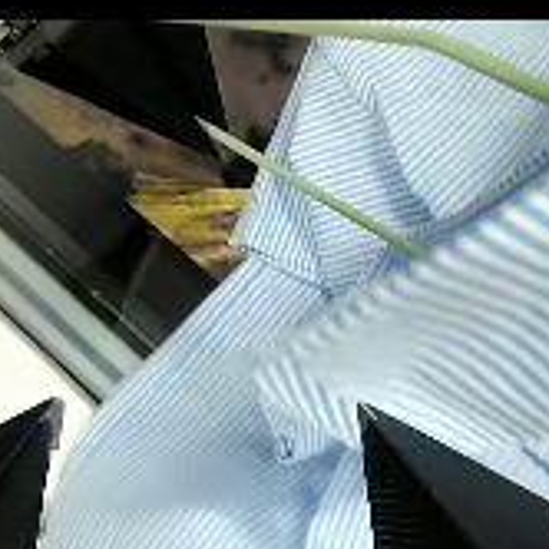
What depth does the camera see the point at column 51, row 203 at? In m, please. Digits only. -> 0.494
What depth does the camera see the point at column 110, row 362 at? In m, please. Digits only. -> 0.470
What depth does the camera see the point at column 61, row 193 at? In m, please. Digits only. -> 0.493
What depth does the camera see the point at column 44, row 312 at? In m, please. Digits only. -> 0.481
